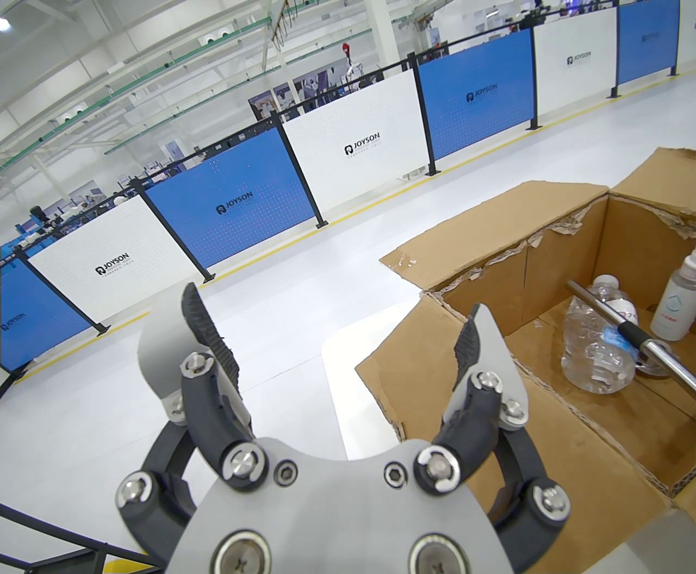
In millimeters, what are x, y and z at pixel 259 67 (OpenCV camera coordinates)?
(-2378, -6752, 7448)

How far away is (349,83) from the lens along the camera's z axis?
7.956 feet

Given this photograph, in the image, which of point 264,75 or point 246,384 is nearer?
point 246,384

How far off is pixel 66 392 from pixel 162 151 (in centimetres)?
819.8

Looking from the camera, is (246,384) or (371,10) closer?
(246,384)

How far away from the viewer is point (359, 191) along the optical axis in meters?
2.83

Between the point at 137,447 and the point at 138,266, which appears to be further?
the point at 138,266

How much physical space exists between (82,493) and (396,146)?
362.7 centimetres

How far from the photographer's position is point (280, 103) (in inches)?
314.11

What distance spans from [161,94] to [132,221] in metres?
7.38

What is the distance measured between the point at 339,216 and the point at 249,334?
1.71m

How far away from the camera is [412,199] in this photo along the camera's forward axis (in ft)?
8.43

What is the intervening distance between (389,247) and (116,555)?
81.11 inches

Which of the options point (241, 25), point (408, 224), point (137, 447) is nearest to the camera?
point (137, 447)

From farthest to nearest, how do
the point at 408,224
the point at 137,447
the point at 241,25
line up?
1. the point at 241,25
2. the point at 408,224
3. the point at 137,447

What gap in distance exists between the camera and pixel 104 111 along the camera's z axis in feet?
21.90

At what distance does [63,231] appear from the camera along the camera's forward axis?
2740mm

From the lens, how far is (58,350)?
9.500ft

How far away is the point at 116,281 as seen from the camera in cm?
273.4

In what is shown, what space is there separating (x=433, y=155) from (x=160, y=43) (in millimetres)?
8159

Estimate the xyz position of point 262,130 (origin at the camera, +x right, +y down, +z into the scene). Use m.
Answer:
(-0.726, -1.561, 2.450)

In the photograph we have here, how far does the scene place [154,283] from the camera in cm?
283.7

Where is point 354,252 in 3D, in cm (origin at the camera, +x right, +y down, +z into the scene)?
(13.6, -33.3, 217.0)
